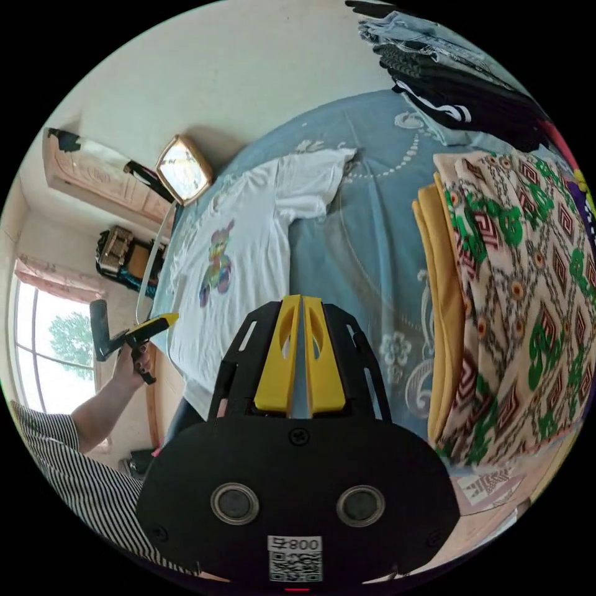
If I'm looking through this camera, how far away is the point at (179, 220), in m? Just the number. 1.000
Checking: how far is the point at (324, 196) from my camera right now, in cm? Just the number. 33.3
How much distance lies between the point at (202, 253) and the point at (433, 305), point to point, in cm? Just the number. 72.3
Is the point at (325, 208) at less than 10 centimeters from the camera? No.
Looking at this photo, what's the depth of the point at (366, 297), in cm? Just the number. 24.8
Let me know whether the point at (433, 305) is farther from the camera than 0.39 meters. No.
